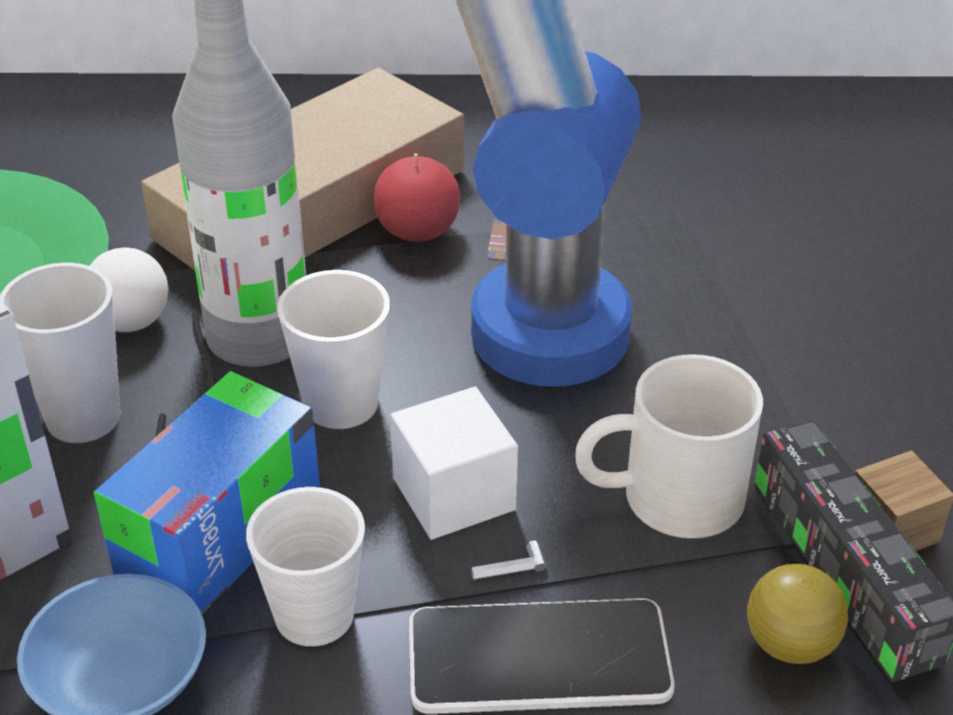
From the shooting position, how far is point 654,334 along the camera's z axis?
1.089m

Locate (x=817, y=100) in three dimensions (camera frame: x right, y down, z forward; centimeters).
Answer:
(30.6, -23.1, 133.8)

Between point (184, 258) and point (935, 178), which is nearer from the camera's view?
point (184, 258)

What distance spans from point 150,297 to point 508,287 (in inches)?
10.00

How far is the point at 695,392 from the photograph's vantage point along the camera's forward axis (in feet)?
3.143

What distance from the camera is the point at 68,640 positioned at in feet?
2.842

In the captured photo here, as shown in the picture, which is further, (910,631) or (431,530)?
(431,530)

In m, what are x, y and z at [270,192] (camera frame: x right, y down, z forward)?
(-0.134, -0.108, 0.973)

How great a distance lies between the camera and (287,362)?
1065mm

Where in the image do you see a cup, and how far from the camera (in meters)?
[340, 362], 0.964 meters

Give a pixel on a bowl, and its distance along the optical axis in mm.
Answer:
[112, 647], 869 mm

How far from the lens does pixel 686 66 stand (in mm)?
1364

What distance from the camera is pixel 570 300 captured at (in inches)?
40.26

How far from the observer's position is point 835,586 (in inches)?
33.47

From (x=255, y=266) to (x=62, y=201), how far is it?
26.1 cm

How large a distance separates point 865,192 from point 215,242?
1.807ft

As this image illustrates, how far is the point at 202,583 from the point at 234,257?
23.2 cm

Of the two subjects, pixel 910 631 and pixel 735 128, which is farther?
pixel 735 128

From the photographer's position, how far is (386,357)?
1070 mm
